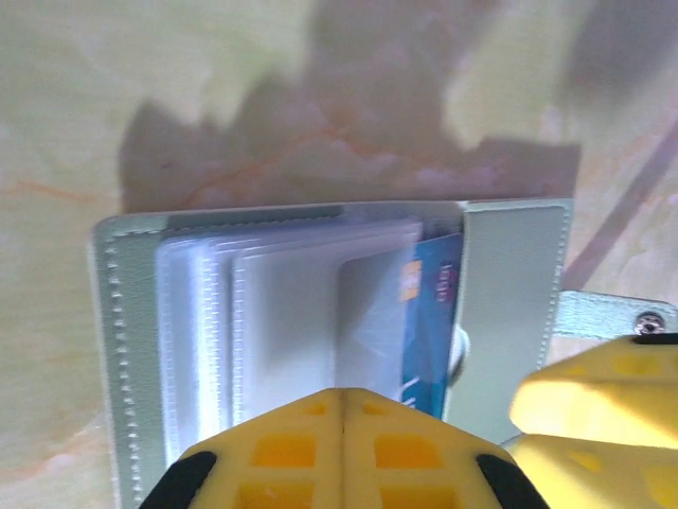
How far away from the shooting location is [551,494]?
81 mm

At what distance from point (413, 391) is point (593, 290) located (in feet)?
0.407

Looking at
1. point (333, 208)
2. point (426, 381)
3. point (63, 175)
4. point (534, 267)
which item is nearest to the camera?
point (63, 175)

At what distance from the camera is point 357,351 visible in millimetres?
112

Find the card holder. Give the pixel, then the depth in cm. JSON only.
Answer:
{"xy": [510, 309], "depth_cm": 15.3}

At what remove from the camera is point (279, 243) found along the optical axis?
91 millimetres

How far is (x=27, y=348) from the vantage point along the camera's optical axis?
0.269ft

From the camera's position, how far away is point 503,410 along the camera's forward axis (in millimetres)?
168

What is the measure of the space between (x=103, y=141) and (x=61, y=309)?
0.035m

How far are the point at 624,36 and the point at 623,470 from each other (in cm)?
16.2

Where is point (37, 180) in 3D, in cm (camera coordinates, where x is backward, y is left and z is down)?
(-7.6, 5.6, -1.4)

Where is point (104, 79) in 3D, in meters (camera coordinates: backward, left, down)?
(-0.078, 0.044, -0.033)

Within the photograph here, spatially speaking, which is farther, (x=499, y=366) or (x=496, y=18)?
(x=499, y=366)

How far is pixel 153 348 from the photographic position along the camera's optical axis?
86 mm

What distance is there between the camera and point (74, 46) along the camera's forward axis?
0.075 meters

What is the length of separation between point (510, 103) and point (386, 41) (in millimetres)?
54

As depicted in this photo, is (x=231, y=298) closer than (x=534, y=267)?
Yes

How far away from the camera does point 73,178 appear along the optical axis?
79mm
